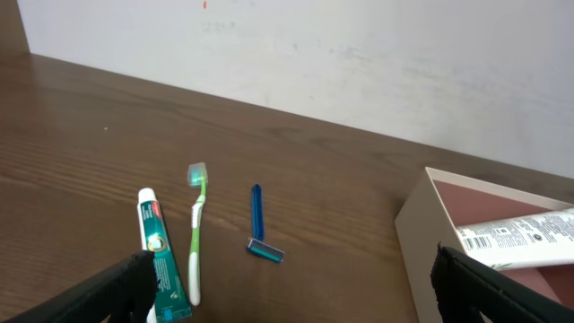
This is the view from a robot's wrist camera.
Prompt: If you packed items into a bag while scanning the picture left to right, would the teal Colgate toothpaste tube at column 172, row 309 go in after the Pantene tube at column 525, row 241?
Response: No

Prompt: Which side of the Pantene tube at column 525, row 241 is the inner side, facing the teal Colgate toothpaste tube at column 172, row 309, in the image, left or right?
Response: Left

